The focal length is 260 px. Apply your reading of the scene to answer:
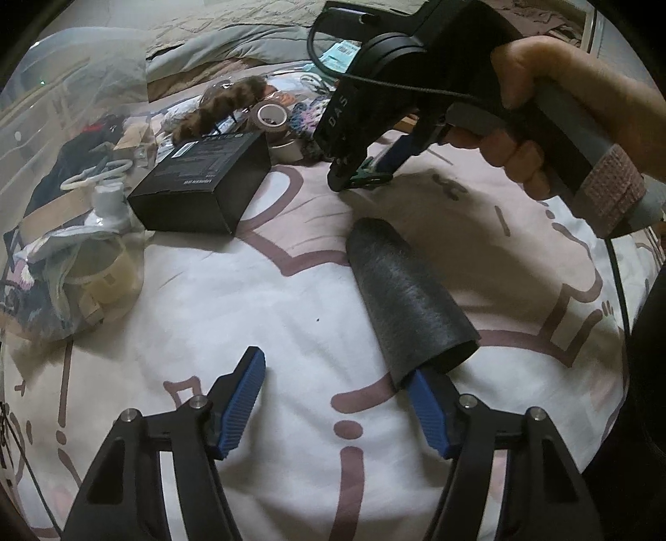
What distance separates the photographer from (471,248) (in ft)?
0.55

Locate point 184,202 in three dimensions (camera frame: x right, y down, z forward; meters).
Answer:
(-0.105, -0.060, 0.155)

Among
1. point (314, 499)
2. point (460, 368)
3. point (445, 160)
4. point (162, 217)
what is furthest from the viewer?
point (445, 160)

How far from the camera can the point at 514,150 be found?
0.08 metres

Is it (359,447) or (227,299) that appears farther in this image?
(227,299)

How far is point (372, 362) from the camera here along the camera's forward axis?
131 mm

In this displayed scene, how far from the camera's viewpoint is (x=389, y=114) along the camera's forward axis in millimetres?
105

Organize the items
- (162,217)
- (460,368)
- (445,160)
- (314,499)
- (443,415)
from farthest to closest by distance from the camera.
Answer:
(445,160) → (162,217) → (460,368) → (314,499) → (443,415)

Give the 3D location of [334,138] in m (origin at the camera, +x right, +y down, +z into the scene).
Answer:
(0.002, -0.083, 0.127)

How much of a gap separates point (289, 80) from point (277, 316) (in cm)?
38.8

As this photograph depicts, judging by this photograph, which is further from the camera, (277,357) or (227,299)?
(227,299)

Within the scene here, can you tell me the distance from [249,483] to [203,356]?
0.08 meters

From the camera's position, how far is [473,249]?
0.17 m

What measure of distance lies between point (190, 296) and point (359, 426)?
0.14 m

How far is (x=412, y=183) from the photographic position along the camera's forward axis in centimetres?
20.5

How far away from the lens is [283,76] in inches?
13.42

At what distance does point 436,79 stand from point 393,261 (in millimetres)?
94

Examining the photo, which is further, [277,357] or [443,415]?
[277,357]

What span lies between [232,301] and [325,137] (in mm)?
116

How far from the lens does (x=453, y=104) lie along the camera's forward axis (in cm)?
8.7

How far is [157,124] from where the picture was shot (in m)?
0.30

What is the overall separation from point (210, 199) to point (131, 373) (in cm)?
13.1

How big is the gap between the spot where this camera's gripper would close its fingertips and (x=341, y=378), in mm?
15

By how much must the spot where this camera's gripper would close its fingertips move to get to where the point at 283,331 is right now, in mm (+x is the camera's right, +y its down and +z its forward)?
(-27, -8, 13)

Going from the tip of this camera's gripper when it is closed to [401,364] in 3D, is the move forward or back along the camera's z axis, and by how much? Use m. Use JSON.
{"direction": "back", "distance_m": 0.028}

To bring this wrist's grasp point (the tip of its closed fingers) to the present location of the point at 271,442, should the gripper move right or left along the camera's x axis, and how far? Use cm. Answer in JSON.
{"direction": "left", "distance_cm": 3.0}

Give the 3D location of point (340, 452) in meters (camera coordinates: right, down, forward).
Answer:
(0.005, 0.083, 0.106)
